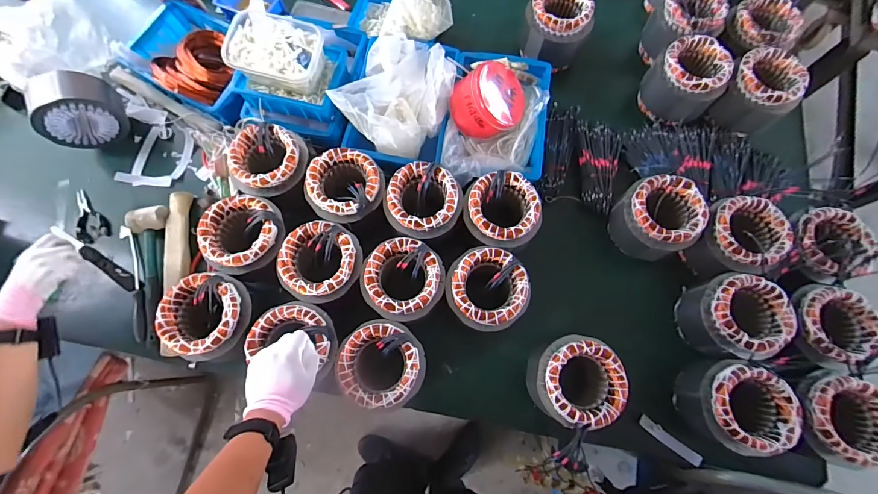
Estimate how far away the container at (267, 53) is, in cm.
72.2
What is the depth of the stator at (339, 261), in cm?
66.8
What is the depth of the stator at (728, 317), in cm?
68.0
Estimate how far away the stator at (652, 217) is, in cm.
73.5
